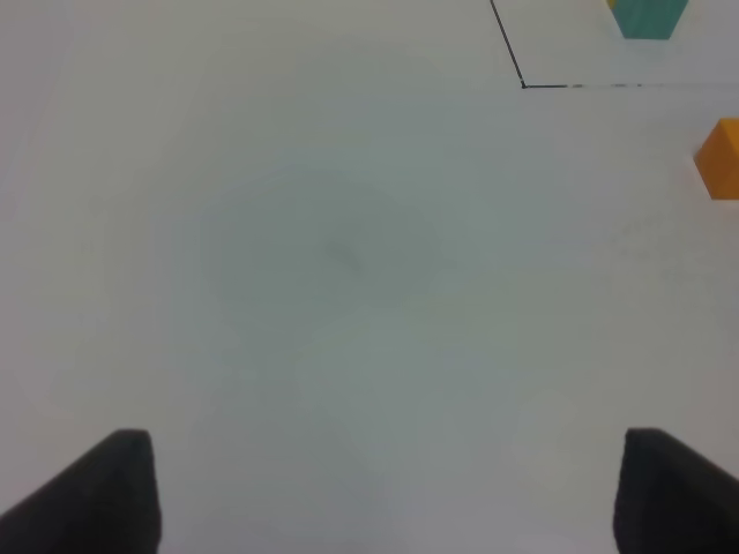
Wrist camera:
Q1. Give me the depth of the point at (648, 156). Report lengths in cm. Use a full sentence.
A1. The point at (648, 156) lies at roughly 51 centimetres from the camera.

Q2. Any orange block in view? (yes/no)
A2. Yes.

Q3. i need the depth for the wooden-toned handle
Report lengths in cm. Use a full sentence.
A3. I can't see the wooden-toned handle here.

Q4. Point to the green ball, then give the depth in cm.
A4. I can't tell, because I don't see any green ball.

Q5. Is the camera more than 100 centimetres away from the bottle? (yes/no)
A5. I can't answer that: there isn't a bottle in the photo.

Q6. Compute the norm of the vector from the point at (392, 404) to the point at (121, 427). Report lengths in cm. Use a full sentence.
A6. The distance of the point at (392, 404) from the point at (121, 427) is about 14 centimetres.

